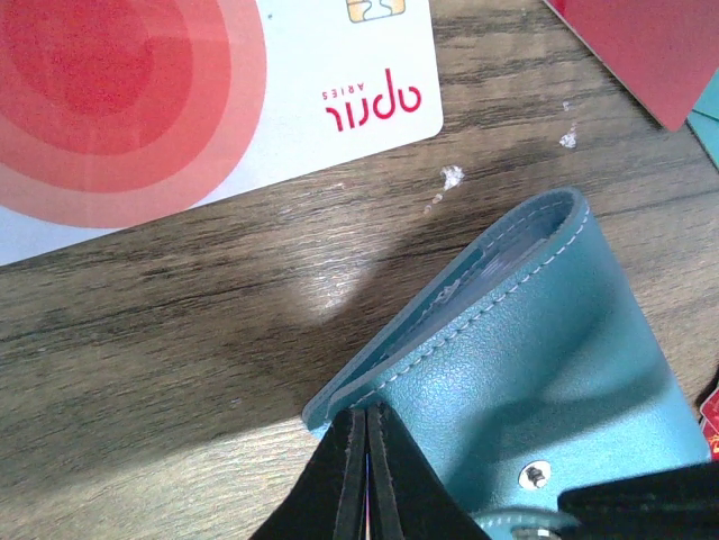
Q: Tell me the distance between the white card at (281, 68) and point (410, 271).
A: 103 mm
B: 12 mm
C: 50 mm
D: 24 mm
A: C
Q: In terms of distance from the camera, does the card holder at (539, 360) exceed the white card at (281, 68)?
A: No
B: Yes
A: B
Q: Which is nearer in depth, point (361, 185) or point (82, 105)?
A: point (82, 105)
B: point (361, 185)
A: A
